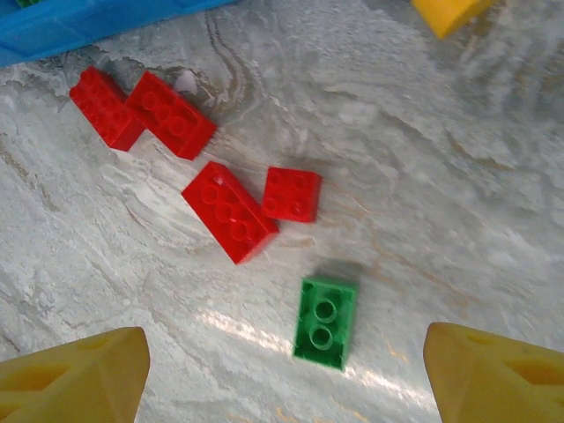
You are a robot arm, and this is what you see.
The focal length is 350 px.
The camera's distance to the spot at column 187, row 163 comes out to 26 cm.
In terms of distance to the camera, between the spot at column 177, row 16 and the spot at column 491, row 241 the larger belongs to the spot at column 177, row 16.
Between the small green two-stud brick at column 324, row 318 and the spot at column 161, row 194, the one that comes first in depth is the small green two-stud brick at column 324, row 318.
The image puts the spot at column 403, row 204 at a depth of 21 cm.
